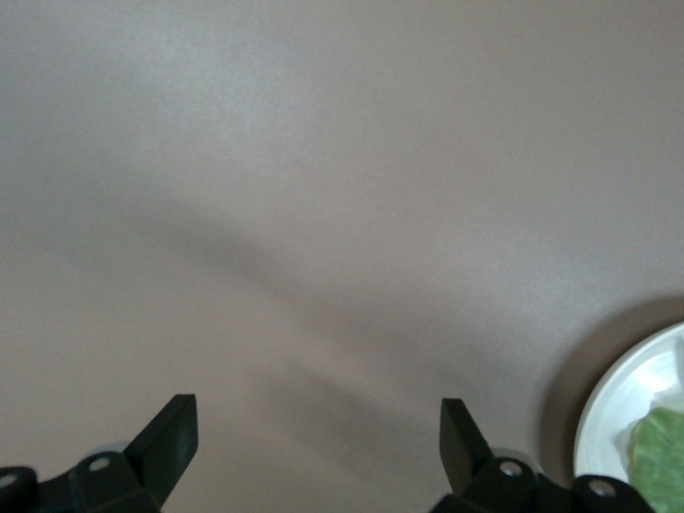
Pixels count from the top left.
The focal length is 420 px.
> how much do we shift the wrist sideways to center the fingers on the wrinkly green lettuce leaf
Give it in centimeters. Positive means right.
22.5
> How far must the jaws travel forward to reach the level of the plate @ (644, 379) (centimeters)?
11.4
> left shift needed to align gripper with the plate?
Nope.
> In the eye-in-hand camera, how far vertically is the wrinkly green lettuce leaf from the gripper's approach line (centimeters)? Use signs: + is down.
7.4
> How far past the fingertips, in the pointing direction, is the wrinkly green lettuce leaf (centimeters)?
11.4
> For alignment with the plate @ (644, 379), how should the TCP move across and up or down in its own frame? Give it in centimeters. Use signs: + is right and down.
[21.4, 2.9]
